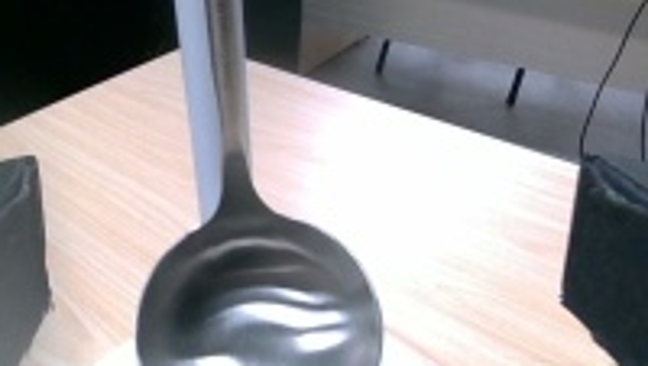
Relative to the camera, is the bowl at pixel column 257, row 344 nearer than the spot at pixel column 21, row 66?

Yes

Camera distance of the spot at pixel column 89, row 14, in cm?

170.3 cm

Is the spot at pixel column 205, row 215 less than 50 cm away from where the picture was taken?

Yes

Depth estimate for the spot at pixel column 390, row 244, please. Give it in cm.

47.5 cm

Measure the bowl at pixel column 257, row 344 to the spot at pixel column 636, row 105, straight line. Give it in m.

1.925 m

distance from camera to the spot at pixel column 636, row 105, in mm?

1920 mm

